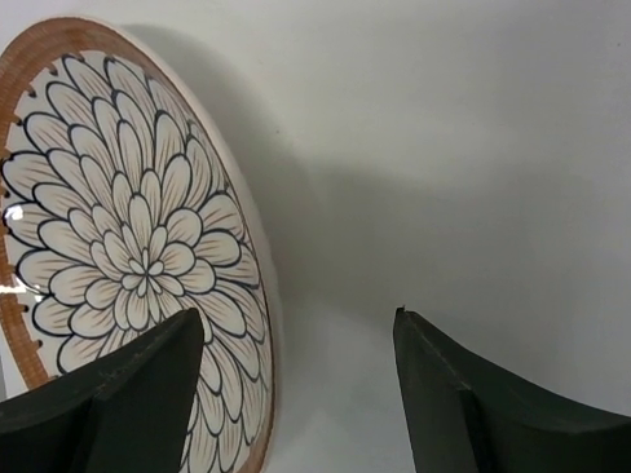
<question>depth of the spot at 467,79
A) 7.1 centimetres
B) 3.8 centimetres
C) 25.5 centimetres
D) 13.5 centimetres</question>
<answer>D</answer>
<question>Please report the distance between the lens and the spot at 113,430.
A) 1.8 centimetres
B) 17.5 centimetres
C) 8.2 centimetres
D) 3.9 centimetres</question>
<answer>C</answer>
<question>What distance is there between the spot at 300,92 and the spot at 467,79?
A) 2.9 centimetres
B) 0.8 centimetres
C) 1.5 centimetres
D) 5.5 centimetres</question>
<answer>D</answer>
